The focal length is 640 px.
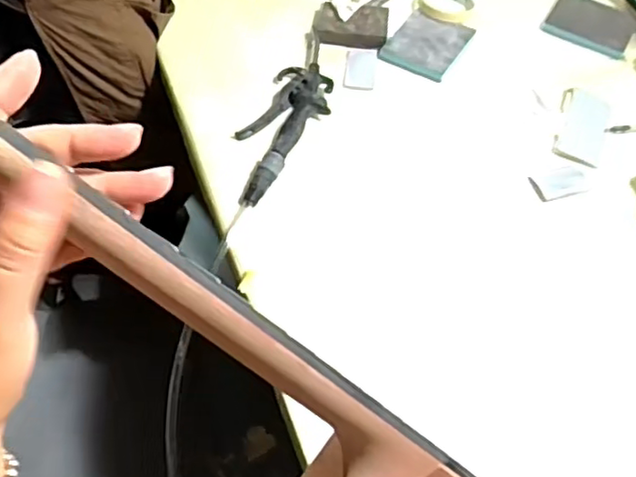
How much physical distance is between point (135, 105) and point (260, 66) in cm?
20.5

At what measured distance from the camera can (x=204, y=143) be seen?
0.819 metres

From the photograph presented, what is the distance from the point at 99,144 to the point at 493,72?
2.532 ft

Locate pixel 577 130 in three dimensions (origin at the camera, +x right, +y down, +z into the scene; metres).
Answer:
(0.337, -0.141, 0.846)

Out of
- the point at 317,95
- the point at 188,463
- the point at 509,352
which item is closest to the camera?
the point at 317,95

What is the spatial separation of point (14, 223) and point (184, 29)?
33.44 inches

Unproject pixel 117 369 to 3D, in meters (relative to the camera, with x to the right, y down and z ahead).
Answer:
(-0.413, 0.269, 1.312)

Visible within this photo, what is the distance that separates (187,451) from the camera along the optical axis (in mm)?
1244

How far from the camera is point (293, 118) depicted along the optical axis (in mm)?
826

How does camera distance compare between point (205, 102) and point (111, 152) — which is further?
point (205, 102)

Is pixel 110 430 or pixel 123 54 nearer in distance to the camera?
pixel 123 54

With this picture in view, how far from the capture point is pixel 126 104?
0.960 meters

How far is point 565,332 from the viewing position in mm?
997

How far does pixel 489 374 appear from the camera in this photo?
1.148 m

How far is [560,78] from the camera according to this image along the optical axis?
0.894 metres

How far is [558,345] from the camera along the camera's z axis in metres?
1.005

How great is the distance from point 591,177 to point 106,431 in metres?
1.024

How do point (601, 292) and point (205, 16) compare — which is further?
point (205, 16)

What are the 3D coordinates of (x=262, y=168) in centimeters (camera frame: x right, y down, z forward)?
(-6.8, -8.5, 77.5)

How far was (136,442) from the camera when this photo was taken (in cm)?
127.7

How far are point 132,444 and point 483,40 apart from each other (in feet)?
3.245

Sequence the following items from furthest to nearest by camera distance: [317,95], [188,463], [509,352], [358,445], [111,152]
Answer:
[188,463], [509,352], [317,95], [358,445], [111,152]

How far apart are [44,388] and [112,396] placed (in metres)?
0.147
